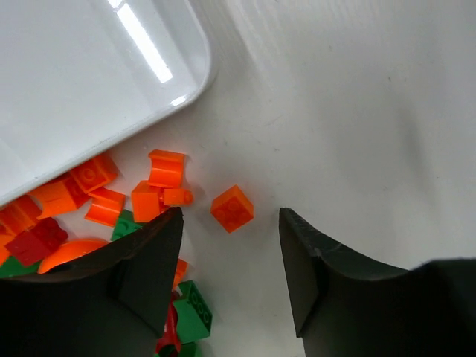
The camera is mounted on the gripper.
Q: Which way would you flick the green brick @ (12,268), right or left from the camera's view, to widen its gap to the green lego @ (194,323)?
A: Left
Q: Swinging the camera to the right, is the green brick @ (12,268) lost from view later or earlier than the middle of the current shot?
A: Earlier
